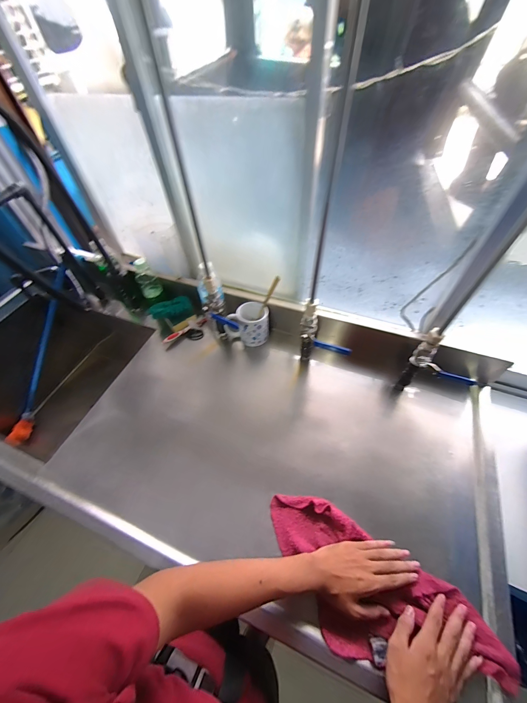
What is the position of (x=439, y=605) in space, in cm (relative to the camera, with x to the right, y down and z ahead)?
(27.2, 39.4, 42.2)

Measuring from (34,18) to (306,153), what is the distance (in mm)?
2110

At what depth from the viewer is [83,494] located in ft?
1.834

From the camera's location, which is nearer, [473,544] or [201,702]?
[201,702]

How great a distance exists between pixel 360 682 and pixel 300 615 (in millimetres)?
117

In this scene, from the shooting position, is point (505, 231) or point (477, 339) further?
point (477, 339)

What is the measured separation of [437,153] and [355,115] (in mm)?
157

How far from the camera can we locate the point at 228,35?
1679mm

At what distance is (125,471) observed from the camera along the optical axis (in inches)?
23.13

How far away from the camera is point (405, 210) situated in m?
0.534

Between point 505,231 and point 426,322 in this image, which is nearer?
point 505,231

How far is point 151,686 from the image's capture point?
284 mm

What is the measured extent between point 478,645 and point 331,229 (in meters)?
0.748

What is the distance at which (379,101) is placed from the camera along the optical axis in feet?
1.482

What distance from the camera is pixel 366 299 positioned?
2.343 feet

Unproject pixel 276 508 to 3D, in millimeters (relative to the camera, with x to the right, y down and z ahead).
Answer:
(25, 307, 533)

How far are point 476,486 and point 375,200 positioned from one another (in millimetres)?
591

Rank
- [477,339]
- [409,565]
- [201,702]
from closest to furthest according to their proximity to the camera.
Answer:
[201,702]
[409,565]
[477,339]

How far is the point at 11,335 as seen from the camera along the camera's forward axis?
92.3 cm

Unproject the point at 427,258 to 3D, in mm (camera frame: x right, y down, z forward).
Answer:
(345, -196, 573)

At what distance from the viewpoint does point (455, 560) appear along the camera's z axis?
1.547 feet

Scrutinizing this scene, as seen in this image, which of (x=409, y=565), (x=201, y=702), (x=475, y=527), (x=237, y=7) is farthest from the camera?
(x=237, y=7)

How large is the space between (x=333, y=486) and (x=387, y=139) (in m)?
0.644
